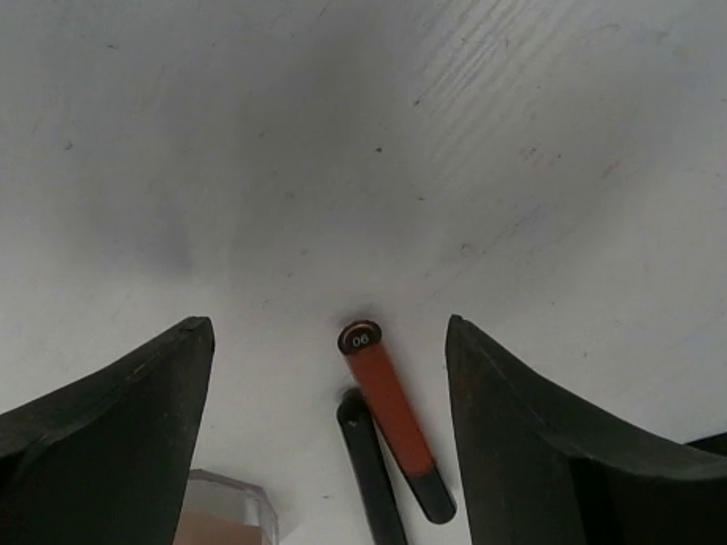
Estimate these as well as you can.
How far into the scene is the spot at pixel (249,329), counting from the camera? Estimated at 17.5 centimeters.
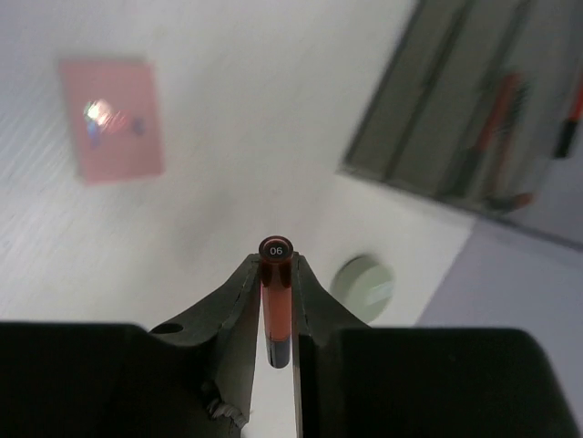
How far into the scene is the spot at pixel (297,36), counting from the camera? Estimated at 28.4 centimeters.
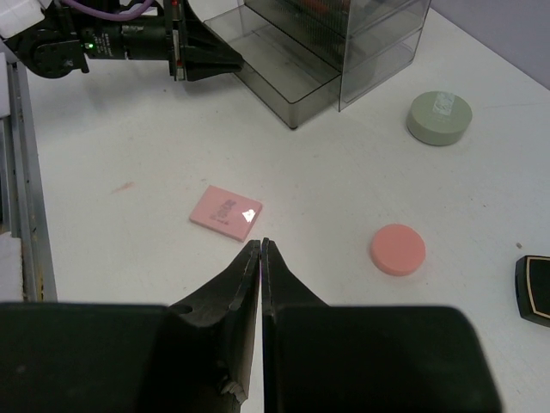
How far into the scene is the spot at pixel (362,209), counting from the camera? Estimated at 40.1 centimeters.
